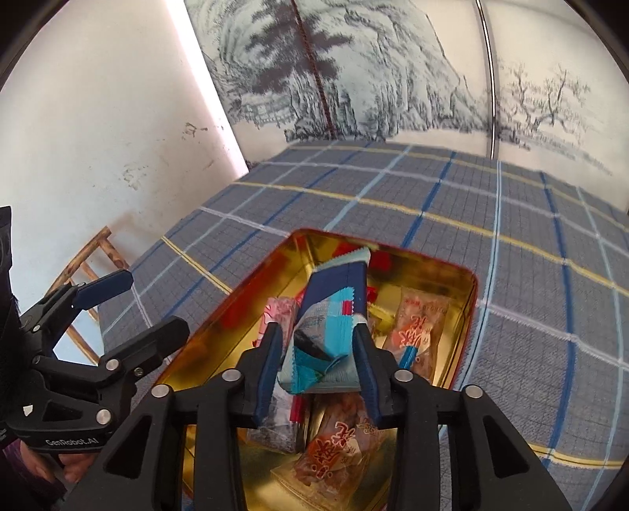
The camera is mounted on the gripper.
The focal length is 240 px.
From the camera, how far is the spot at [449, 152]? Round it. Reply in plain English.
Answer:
43 cm, roughly.
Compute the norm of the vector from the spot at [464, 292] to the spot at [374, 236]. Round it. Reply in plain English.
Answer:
My estimate is 14 cm.
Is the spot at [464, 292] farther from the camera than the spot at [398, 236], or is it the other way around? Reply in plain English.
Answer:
The spot at [398, 236] is farther.
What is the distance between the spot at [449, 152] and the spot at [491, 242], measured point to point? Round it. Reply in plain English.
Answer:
31 cm
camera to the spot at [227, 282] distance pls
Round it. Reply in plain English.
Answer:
It's about 29 cm away.
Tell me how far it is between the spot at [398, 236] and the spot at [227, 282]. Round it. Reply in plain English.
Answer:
22 cm
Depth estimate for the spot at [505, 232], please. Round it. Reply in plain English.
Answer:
Looks like 23 cm.
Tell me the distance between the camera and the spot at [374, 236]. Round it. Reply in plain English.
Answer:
About 28 cm.
